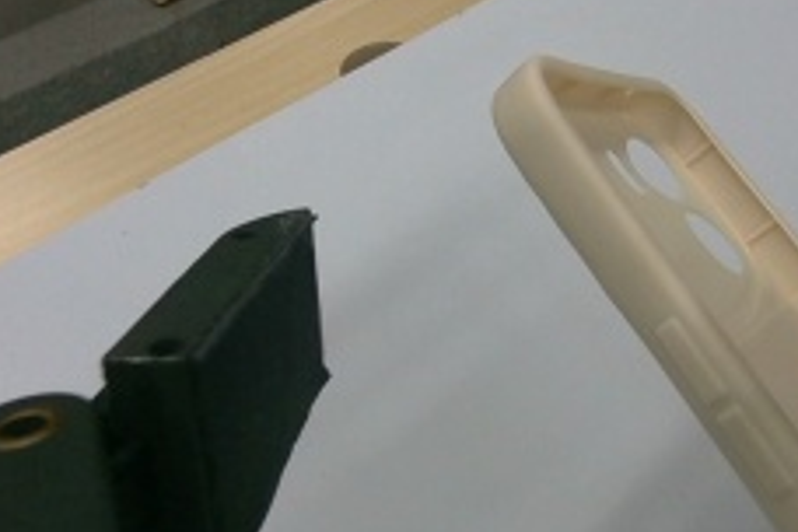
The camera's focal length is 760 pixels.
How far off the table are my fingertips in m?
0.164 metres
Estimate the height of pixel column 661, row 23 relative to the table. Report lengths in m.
0.000 metres
